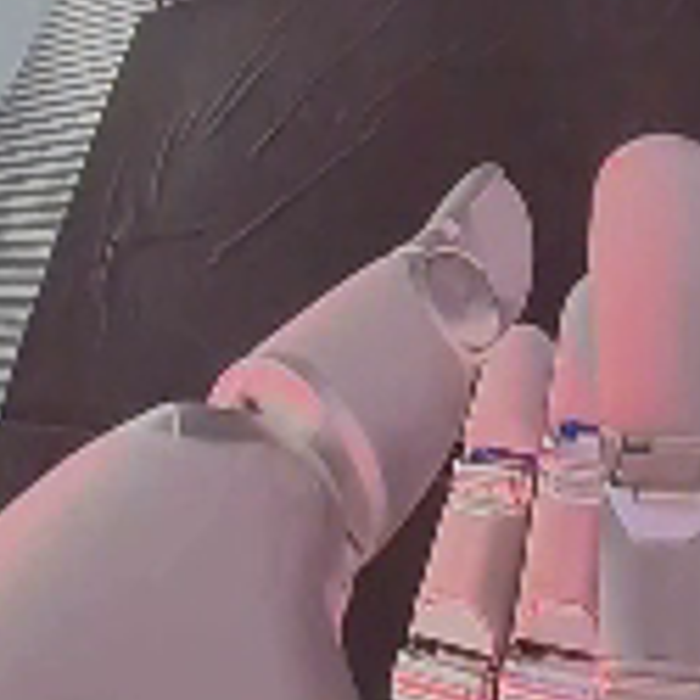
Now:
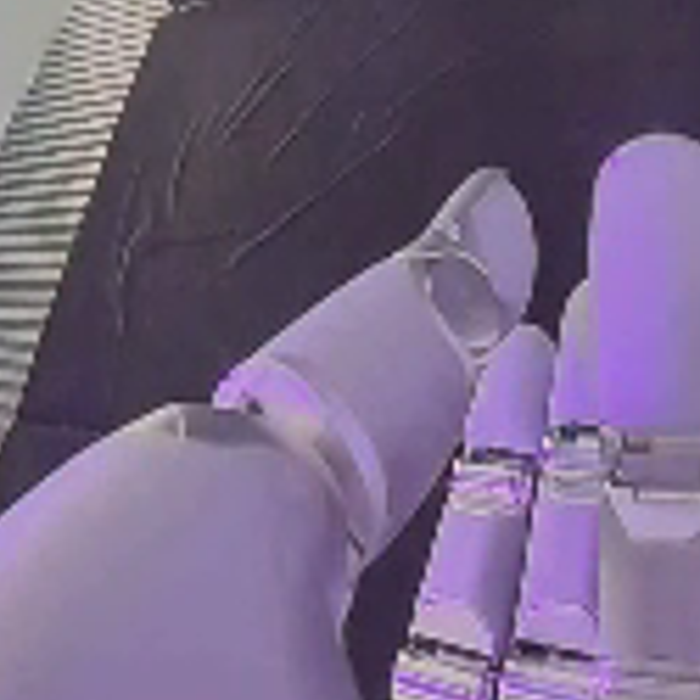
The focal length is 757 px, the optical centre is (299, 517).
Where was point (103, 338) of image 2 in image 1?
[87, 335]
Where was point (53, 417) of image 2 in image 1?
[37, 415]
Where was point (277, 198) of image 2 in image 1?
[259, 194]
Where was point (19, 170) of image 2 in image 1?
[3, 167]
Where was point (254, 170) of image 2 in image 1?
[236, 166]
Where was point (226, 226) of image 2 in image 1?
[209, 222]
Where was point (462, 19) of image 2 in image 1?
[443, 13]
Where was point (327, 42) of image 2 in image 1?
[309, 36]
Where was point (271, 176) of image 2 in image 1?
[253, 171]
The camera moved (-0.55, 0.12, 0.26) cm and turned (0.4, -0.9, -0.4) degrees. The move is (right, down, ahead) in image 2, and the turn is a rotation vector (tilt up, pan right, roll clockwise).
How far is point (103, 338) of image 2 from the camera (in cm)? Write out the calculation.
Same point in image 1: (87, 335)
Lens distortion: too large to triangulate
Depth ≈ 110.7 cm
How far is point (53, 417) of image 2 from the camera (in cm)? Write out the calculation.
Same point in image 1: (37, 415)
Lens distortion: too large to triangulate
Depth ≈ 109.8 cm
